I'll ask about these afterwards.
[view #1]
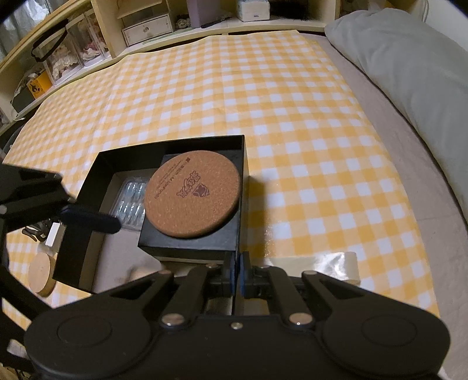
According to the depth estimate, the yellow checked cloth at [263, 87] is 35.1 centimetres from the camera.
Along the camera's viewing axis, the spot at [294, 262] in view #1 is 20.6 centimetres out.
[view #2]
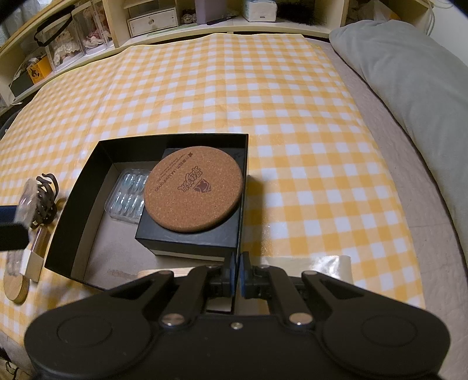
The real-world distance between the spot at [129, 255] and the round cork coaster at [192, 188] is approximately 11.3 centimetres.
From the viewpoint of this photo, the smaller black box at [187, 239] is 17.9 centimetres away.
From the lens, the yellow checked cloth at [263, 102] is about 33.6 centimetres away.
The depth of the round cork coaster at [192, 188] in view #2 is 19.5 centimetres.
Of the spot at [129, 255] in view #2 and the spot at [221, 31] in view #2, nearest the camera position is the spot at [129, 255] in view #2.
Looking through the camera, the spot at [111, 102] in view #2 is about 36.4 centimetres away.
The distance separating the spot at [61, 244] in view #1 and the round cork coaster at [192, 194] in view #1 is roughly 16.1 centimetres.
